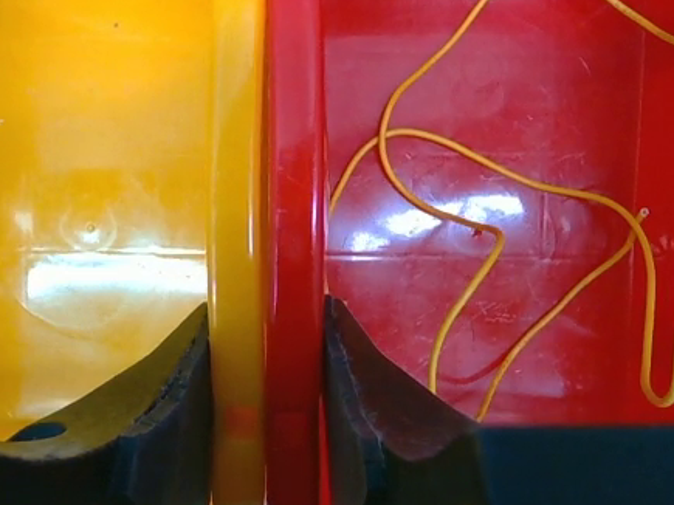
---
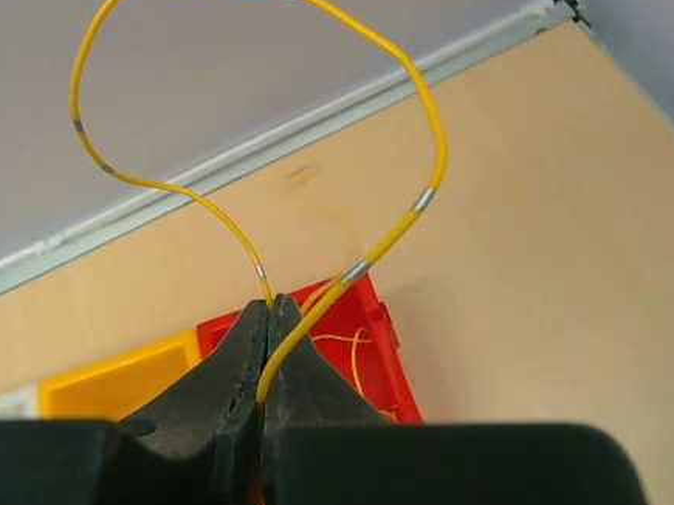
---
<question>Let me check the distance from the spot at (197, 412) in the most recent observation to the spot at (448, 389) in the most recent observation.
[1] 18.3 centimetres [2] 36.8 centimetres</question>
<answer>2</answer>
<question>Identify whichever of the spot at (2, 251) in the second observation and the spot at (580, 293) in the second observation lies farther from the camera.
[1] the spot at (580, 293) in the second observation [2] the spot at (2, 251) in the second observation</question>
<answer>2</answer>
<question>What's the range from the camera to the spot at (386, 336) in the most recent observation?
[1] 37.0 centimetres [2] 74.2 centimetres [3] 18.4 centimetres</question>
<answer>1</answer>
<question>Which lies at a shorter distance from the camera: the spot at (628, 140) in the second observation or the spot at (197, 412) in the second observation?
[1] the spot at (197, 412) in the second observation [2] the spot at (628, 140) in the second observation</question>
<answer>1</answer>
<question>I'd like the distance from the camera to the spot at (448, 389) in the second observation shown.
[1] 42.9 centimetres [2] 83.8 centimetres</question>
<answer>1</answer>
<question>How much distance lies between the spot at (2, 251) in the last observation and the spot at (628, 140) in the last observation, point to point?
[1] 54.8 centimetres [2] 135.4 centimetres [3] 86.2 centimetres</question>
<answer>1</answer>
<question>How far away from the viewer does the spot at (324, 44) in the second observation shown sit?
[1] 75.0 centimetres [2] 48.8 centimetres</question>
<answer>2</answer>
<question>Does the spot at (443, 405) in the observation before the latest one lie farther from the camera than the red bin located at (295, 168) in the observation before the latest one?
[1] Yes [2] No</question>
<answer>2</answer>
